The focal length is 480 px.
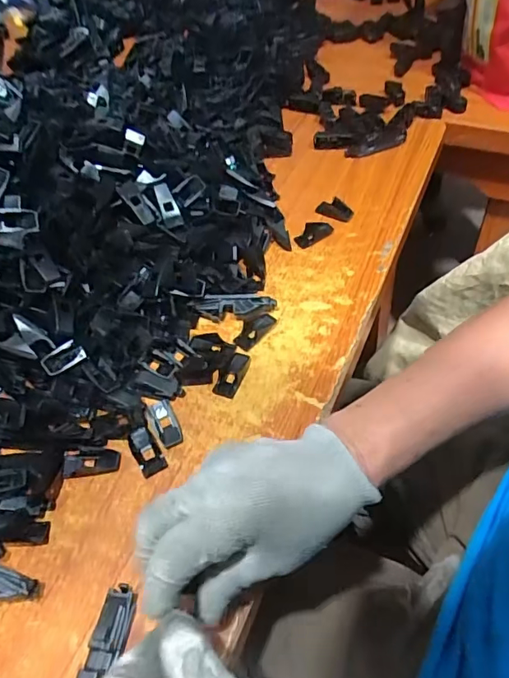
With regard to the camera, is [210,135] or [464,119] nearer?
[210,135]

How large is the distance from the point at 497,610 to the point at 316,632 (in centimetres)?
13.4

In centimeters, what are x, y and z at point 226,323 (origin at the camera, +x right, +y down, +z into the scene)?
(-2.3, -1.4, 44.6)

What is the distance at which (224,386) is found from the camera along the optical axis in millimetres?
403

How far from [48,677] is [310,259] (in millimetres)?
384

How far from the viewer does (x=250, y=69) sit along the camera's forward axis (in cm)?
71.0

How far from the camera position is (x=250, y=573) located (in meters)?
0.265

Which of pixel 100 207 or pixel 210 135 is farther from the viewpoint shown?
pixel 210 135

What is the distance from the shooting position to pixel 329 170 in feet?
1.902

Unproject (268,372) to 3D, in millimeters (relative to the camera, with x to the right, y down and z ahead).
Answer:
(14, 28, 408)

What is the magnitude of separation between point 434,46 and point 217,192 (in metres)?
0.529

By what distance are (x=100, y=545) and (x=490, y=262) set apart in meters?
0.427

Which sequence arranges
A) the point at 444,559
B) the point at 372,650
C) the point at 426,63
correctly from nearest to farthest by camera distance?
1. the point at 372,650
2. the point at 444,559
3. the point at 426,63

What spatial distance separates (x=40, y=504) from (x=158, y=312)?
0.176 metres

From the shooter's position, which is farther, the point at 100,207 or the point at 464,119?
the point at 464,119

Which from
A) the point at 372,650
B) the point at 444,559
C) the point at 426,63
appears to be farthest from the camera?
the point at 426,63

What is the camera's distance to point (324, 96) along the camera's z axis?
0.675m

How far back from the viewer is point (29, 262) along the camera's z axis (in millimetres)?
416

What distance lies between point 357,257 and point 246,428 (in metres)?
0.214

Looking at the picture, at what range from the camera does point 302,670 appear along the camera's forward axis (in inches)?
13.63

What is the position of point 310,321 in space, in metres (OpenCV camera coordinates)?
(0.053, -0.016, 0.438)

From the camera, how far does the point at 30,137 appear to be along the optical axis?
17.27 inches

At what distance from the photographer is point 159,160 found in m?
0.494
